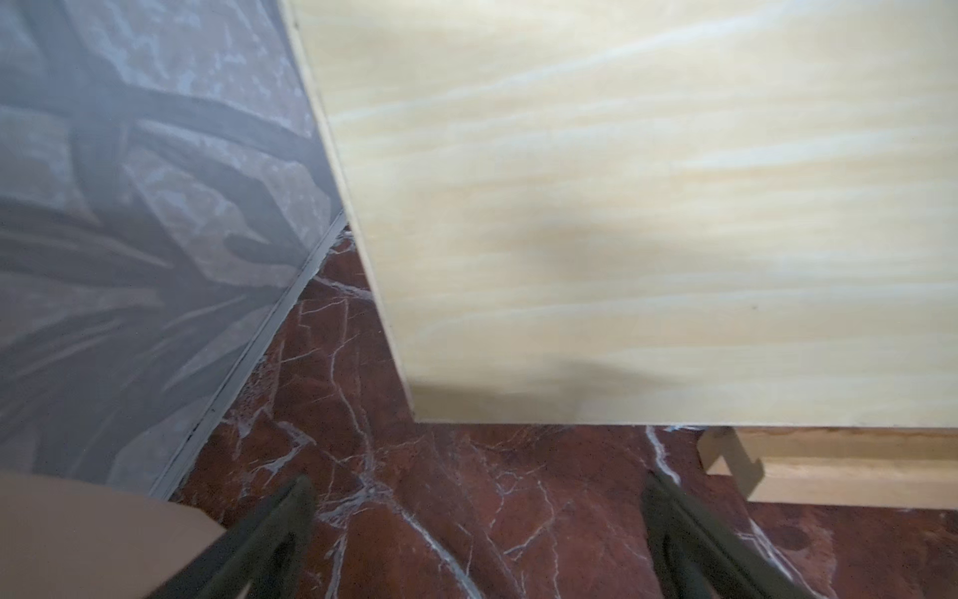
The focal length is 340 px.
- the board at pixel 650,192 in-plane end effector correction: Right 2in, then up 3in
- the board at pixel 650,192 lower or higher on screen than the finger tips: Higher
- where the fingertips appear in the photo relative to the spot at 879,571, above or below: Above
